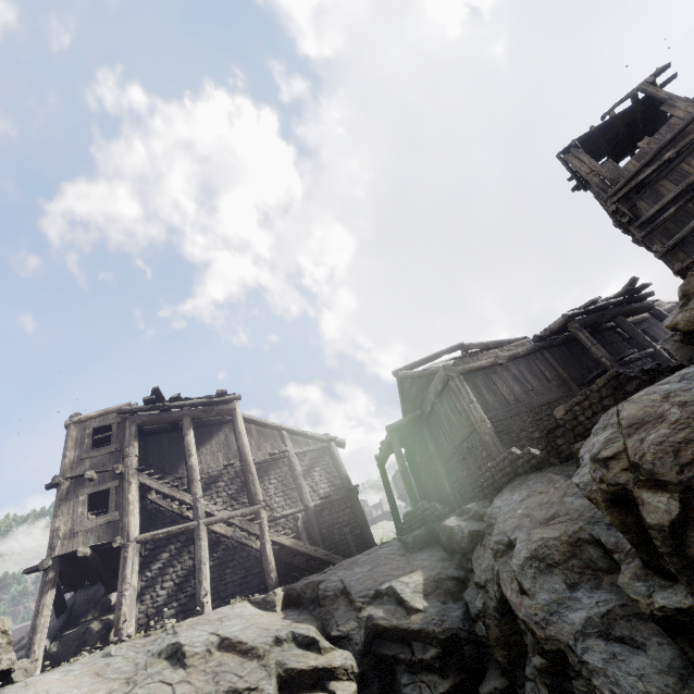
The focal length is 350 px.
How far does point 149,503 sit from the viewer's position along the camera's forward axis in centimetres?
1545

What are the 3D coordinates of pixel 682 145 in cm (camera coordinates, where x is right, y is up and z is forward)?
(981, 589, 1019)

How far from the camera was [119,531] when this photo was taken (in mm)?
12815

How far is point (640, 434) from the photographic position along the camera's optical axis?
13.0 feet

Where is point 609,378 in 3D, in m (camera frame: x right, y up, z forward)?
(5.22, -0.63, 6.93)

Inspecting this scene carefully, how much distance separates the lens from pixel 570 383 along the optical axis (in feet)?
51.1

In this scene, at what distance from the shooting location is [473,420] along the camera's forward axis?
1411cm

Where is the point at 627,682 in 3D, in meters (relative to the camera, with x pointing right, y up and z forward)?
(3.37, -4.04, 4.18)

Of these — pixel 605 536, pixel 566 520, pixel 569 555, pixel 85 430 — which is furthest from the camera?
pixel 85 430

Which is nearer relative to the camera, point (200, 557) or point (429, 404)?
point (200, 557)

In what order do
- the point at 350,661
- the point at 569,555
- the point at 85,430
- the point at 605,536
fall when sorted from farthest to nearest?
the point at 85,430, the point at 350,661, the point at 569,555, the point at 605,536

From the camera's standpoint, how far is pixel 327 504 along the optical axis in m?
17.6

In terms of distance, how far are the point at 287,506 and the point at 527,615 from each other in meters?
13.1

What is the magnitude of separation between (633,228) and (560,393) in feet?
23.3

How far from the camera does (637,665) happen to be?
13.8 ft

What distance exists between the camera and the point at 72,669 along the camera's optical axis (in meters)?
7.82

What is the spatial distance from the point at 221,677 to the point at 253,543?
7.84 metres

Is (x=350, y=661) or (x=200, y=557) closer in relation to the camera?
(x=350, y=661)

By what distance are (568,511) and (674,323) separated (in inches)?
150

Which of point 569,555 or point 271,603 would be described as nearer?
point 569,555

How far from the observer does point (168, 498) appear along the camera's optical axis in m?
15.5

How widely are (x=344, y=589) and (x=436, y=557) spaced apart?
10.3 feet

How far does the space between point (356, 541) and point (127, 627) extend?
9.52 metres
